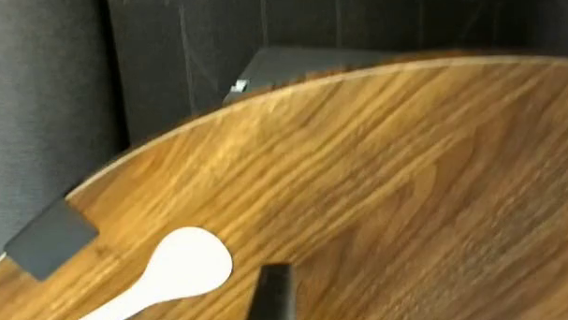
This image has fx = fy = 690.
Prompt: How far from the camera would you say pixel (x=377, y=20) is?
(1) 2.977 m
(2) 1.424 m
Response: (2) 1.424 m

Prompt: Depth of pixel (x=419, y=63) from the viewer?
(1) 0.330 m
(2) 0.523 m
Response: (1) 0.330 m

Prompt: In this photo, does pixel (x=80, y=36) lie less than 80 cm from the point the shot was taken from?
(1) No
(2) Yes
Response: (1) No

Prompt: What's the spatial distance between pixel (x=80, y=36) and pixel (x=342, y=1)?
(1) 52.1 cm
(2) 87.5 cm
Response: (1) 52.1 cm

